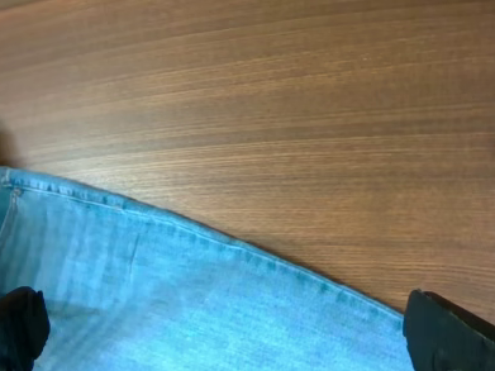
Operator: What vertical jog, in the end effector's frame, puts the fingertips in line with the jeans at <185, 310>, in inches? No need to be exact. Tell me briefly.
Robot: The gripper should go 9in down.
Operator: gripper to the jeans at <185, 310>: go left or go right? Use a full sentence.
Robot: From the hand's current position, the jeans at <185, 310> is to the left.
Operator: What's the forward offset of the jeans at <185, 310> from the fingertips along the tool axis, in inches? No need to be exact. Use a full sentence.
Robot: The remaining forward travel before the fingers are even with the jeans at <185, 310> is 9in.
